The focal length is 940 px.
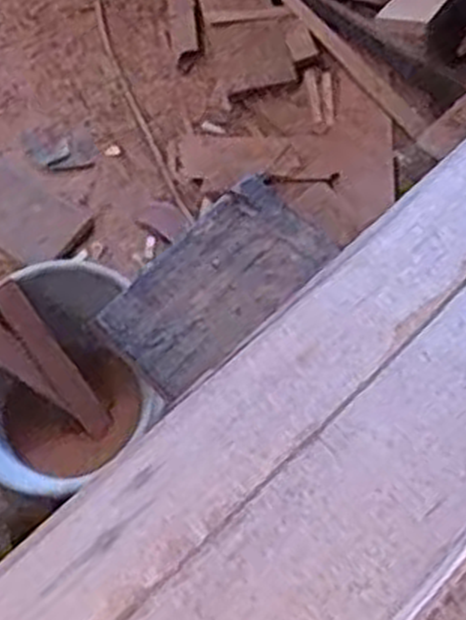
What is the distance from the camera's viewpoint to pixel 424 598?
1.077ft

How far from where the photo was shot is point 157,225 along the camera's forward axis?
4.348ft

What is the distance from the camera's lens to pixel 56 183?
1367 mm

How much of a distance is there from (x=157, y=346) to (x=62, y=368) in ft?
2.333

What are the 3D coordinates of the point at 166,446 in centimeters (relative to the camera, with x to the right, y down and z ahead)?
(-2.4, 4.7, 34.3)

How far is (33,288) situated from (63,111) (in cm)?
36.7

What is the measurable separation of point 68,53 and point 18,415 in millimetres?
631

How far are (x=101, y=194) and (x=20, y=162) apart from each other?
0.443 feet

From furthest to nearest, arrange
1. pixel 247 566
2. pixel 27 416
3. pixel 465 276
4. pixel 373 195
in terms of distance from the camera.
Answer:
pixel 373 195
pixel 27 416
pixel 465 276
pixel 247 566

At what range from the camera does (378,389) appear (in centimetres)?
35.3

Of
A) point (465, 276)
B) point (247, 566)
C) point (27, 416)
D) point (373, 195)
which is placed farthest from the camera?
point (373, 195)

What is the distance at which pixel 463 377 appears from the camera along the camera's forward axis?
35.3cm

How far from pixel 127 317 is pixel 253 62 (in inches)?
41.20

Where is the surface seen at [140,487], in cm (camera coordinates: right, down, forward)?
(-3.2, 6.0, 33.8)

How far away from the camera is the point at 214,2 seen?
1.494m

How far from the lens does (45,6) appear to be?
151.5 cm

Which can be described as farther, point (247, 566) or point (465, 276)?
point (465, 276)

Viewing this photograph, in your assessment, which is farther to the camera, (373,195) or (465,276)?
(373,195)

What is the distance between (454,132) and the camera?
1.230m

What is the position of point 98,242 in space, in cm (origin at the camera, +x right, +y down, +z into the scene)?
(-18.8, -9.5, 132.0)

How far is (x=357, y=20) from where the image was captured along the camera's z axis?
54.64 inches

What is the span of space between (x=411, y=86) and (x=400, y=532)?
1.072 m
